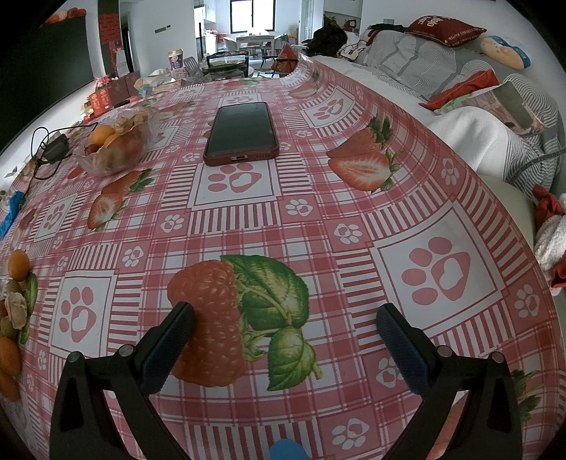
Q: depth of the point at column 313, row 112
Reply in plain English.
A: In camera coordinates, the point at column 313, row 112 has a depth of 26.6 centimetres.
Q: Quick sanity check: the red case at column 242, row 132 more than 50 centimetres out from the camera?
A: No
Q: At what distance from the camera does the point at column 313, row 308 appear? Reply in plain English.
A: In this image, the depth of the point at column 313, row 308 is roughly 11.5 centimetres.
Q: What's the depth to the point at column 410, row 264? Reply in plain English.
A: The distance from the camera to the point at column 410, row 264 is 12.2 centimetres.
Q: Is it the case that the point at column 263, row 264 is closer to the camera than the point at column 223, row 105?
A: Yes
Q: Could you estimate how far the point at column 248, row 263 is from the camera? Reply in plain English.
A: The picture puts the point at column 248, row 263 at a depth of 13.2 centimetres.
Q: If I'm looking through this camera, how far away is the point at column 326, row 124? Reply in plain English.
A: The z-distance from the camera to the point at column 326, row 124 is 23.8 centimetres.
